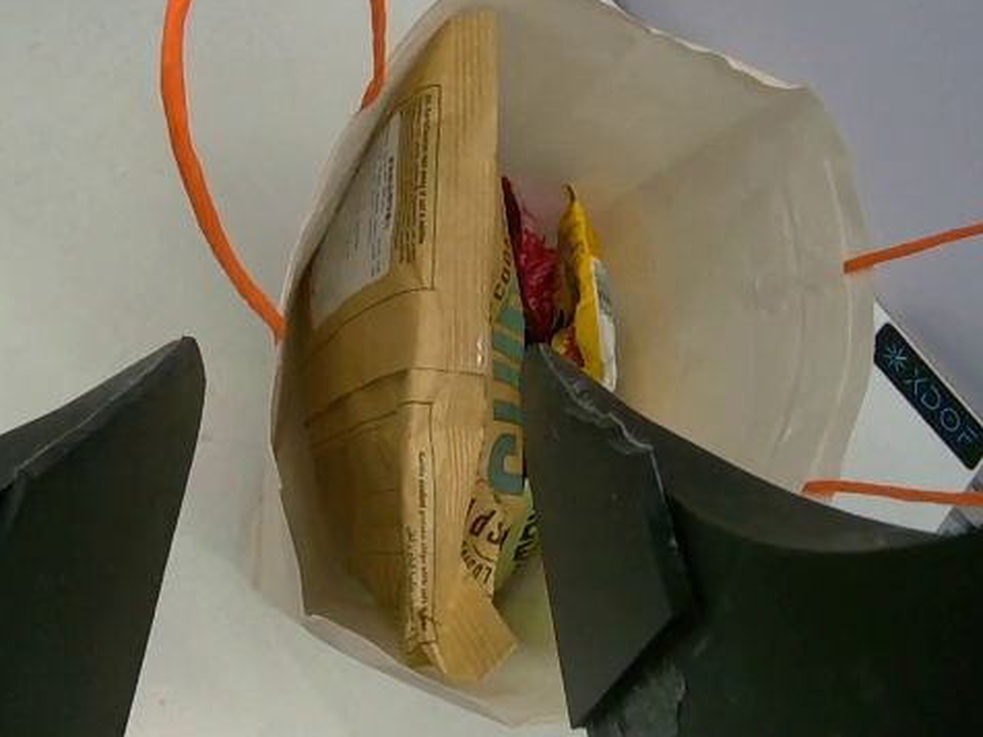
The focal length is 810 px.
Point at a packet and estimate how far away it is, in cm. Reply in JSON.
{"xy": [405, 279], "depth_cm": 25.8}
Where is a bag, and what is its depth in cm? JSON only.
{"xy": [709, 168], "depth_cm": 30.8}
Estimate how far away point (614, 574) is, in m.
0.09
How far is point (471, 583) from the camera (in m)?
0.23
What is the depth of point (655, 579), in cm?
7.6
